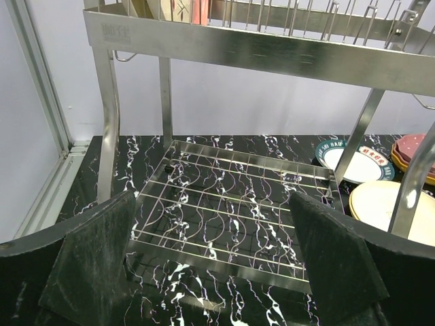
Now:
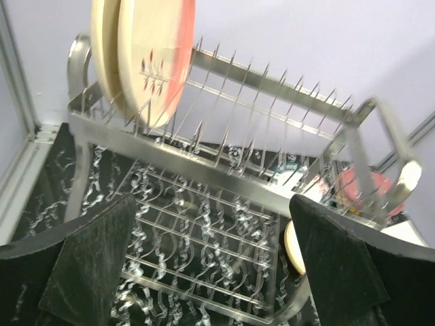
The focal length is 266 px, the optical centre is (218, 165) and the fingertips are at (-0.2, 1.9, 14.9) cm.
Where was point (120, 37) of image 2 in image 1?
out of view
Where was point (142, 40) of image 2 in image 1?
out of view
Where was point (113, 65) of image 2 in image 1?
out of view
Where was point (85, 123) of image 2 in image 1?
[104, 19]
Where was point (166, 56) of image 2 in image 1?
out of view
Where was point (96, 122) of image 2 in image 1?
[116, 15]
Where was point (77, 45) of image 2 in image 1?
out of view
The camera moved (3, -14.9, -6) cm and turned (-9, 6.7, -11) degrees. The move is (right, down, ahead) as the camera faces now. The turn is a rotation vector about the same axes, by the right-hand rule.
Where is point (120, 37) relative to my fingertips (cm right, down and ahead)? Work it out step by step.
Same point in image 1: out of view, so can't triangulate
Depth ≈ 22.5 cm
Right of the camera ≈ -8.4 cm
Down from the camera ≈ -11.0 cm
Offset = (right, down, depth) - fingertips = (-8.4, -11.0, 22.5) - (-0.2, 1.9, 14.9) = (-8.2, -12.9, 7.6) cm
Would closing now pinch that exact spot? no
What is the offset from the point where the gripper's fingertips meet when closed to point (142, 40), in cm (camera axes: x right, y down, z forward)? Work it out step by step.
Same point in image 1: out of view, so can't triangulate
Depth ≈ 26.2 cm
Right of the camera ≈ -7.6 cm
Down from the camera ≈ -12.5 cm
Offset = (right, down, depth) - fingertips = (-7.6, -12.5, 26.2) - (-0.2, 1.9, 14.9) = (-7.4, -14.4, 11.3) cm
Would closing now pinch that exact spot? no
